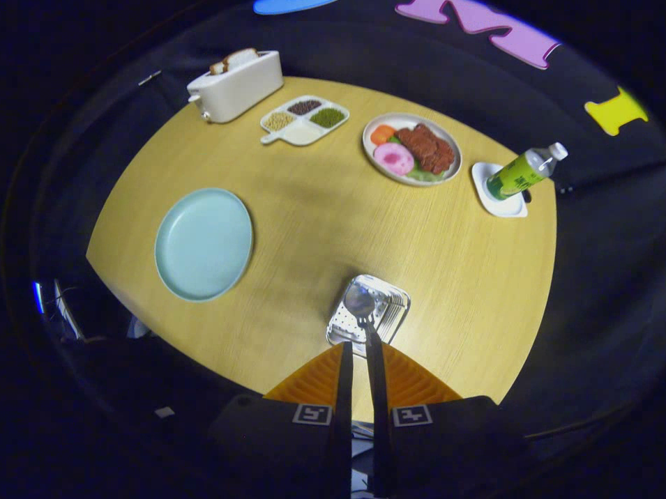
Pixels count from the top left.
<question>Can you tell how far the empty pale-blue round plate is from the camera in meters? Tell me briefly. Write "absent" for anything that's not in the picture.</question>
<answer>In this image, the depth of the empty pale-blue round plate is roughly 0.369 m.</answer>
